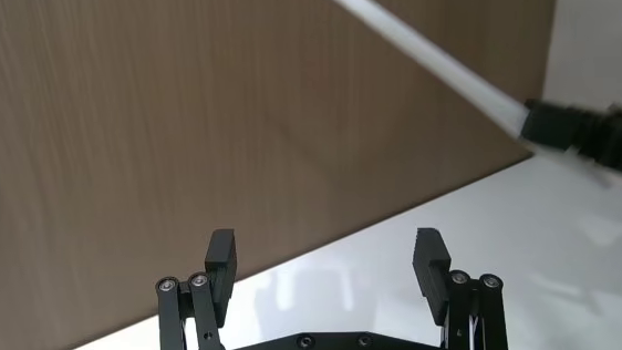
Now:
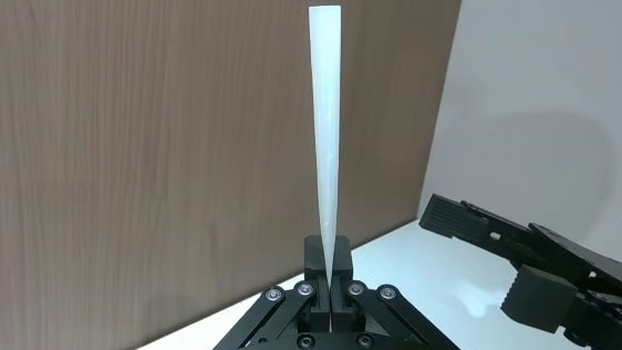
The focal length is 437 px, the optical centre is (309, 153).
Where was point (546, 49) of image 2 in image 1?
out of view
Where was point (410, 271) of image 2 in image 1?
[527, 203]
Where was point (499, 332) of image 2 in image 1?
out of view
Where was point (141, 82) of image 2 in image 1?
[234, 30]
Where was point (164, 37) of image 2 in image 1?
out of view
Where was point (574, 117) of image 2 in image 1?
out of view
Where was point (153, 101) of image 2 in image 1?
[246, 46]
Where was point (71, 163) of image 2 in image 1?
[185, 106]
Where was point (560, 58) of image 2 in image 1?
out of view
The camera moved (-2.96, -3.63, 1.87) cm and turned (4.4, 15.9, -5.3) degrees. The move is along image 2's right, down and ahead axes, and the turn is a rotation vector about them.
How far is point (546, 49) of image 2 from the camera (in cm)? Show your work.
Same point in image 1: out of view, so can't triangulate
Estimated depth ~ 64.9 cm
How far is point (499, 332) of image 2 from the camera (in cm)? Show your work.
Same point in image 1: out of view, so can't triangulate
Estimated depth ~ 54.5 cm
